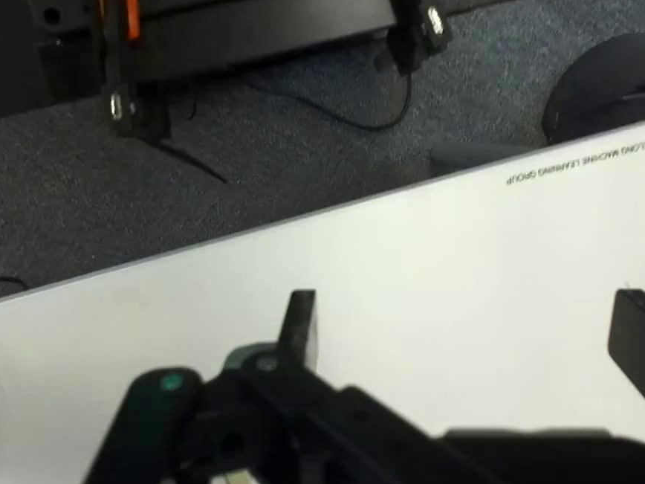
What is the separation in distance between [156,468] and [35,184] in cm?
131.9

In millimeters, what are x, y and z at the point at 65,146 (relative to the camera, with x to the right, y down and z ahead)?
(-565, -210, 1237)

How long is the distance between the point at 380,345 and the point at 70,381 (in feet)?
0.973

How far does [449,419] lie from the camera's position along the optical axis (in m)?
0.564

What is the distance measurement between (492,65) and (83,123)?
93.4 centimetres

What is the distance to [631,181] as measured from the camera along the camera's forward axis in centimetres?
52.2

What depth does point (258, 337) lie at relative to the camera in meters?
0.534

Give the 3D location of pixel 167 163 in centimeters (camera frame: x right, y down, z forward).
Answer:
(-34.7, -17.6, 124.9)

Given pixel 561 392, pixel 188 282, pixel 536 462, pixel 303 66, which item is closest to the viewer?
pixel 536 462

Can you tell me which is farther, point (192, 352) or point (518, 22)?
point (518, 22)

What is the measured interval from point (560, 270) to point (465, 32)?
2.834 feet

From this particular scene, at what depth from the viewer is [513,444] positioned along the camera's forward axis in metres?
0.093

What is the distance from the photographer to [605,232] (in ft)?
1.740

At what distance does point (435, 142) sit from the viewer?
4.185 feet

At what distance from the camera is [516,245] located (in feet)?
1.733

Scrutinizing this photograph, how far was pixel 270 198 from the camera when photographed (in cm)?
127.1

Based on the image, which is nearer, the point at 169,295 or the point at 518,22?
the point at 169,295

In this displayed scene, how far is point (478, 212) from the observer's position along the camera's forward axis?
20.45 inches

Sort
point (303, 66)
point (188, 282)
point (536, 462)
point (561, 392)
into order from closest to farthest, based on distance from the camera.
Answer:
point (536, 462) < point (188, 282) < point (561, 392) < point (303, 66)

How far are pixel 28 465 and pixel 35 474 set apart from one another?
12mm

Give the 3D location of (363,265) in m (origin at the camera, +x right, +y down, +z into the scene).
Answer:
(0.040, 0.022, 0.524)

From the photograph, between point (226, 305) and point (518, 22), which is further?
point (518, 22)

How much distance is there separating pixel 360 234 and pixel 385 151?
786mm
